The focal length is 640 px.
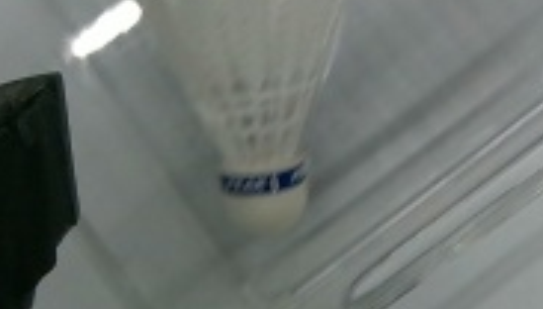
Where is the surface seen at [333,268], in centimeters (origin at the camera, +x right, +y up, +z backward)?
(2.1, -3.7, -21.9)

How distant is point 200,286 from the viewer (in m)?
0.223

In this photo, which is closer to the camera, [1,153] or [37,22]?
[1,153]

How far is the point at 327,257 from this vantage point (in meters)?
0.219

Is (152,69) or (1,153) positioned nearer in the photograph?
(1,153)

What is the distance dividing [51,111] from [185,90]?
13.5 cm

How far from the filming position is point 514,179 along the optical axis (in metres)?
0.211

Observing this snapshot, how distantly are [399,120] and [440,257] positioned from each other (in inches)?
1.86

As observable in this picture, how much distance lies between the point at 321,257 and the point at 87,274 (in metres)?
0.079

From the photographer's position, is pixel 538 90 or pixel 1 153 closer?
pixel 1 153

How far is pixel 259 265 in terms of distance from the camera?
0.726ft

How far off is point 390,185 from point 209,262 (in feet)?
0.216

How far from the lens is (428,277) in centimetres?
21.6

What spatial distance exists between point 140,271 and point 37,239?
14.4cm

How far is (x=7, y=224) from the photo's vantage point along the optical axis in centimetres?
7.9

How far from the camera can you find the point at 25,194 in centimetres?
8.2

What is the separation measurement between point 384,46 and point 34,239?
154mm

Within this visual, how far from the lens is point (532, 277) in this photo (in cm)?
21.2

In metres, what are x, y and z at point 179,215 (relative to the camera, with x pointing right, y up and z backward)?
(-0.030, -0.020, -0.223)

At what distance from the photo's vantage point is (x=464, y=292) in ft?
0.704

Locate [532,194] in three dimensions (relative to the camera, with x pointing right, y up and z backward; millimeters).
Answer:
(87, -13, -211)
